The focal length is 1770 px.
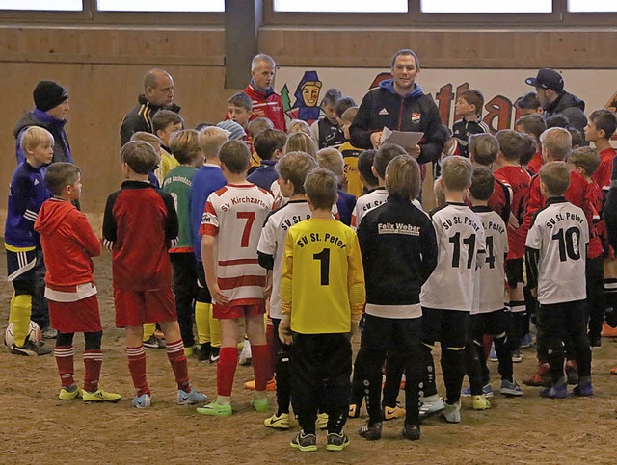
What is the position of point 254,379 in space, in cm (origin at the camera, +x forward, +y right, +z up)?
(1063, -32, -89)

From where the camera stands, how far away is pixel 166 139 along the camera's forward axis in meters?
13.5

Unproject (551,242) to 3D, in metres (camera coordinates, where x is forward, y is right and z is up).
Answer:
(10.59, 1.46, -0.06)

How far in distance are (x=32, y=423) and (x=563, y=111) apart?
23.1 feet

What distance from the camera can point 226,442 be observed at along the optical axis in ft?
30.9

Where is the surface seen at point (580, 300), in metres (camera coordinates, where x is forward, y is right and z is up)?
(10.69, 1.65, -0.41)

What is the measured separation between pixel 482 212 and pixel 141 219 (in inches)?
78.9

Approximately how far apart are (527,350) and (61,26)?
34.2ft

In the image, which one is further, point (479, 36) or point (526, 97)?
point (479, 36)

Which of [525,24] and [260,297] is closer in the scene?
[260,297]

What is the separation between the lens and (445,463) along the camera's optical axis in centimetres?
877

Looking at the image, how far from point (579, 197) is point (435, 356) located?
1.62 metres

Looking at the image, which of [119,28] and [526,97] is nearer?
[526,97]

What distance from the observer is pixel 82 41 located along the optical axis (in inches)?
843

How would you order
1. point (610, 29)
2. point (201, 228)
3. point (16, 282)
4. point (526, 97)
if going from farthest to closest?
point (610, 29)
point (526, 97)
point (16, 282)
point (201, 228)

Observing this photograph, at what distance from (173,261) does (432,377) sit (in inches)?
125

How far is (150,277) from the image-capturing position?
10.3 meters

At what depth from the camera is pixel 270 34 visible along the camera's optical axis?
2107cm

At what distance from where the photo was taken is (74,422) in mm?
10153

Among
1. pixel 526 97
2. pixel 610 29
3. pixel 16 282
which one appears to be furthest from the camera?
pixel 610 29

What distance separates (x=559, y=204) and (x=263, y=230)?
2.04 m

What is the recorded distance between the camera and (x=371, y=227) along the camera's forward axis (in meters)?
9.12

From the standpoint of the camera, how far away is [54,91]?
13.8 m
